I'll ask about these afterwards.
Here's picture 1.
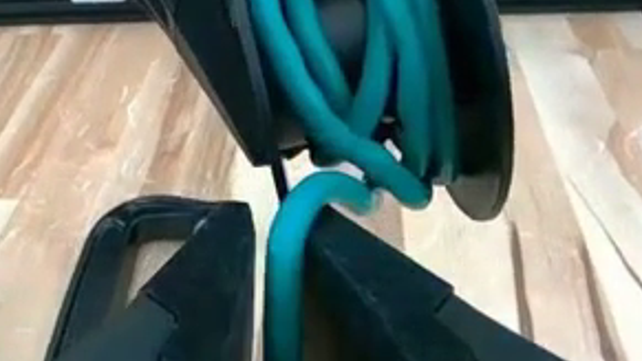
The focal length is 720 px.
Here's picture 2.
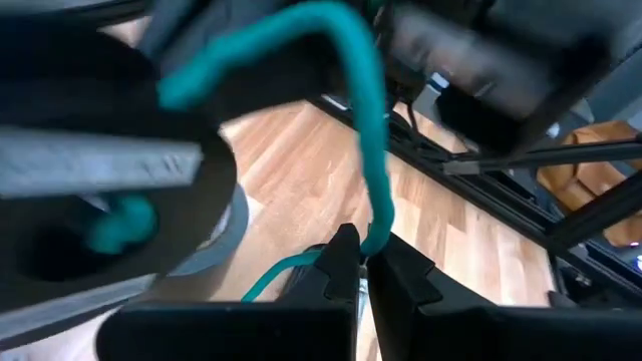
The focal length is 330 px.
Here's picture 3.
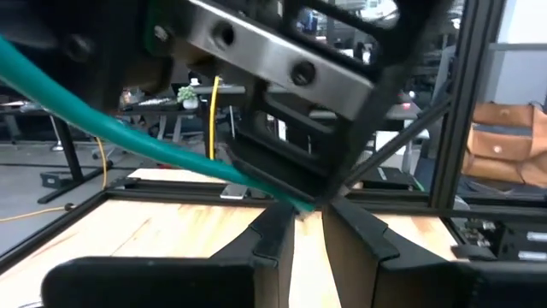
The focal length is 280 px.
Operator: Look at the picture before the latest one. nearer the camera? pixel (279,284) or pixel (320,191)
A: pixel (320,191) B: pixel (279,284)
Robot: B: pixel (279,284)
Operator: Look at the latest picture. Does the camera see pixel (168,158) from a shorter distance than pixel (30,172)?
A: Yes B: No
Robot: A: Yes
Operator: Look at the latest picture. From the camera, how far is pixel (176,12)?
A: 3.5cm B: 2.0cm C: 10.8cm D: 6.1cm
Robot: D: 6.1cm
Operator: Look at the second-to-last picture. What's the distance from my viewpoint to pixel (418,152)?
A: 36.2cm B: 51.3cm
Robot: B: 51.3cm
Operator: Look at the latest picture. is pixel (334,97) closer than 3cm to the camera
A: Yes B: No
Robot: B: No
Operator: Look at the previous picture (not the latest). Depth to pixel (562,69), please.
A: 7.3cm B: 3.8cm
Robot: A: 7.3cm
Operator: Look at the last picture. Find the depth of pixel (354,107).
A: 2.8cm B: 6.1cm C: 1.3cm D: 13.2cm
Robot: B: 6.1cm
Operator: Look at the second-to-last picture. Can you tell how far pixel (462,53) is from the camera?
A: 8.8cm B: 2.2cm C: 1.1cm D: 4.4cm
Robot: A: 8.8cm
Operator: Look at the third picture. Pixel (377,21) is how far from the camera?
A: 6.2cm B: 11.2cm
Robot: A: 6.2cm
